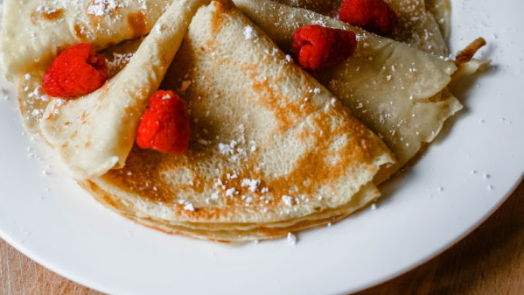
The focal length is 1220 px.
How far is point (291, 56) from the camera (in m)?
0.48
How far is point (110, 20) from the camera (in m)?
0.50
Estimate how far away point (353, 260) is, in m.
0.45
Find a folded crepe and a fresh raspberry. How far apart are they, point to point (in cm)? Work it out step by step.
Folded crepe: at (249, 143), depth ≈ 47.1 cm
Fresh raspberry: at (323, 46), depth ≈ 47.2 cm
Offset across the image ≈ 4.7 cm
Depth offset = 47.2 - 47.1 = 0.1 cm
Total distance = √(offset across the image² + depth offset²) = √(4.7² + 0.1²) = 4.7 cm
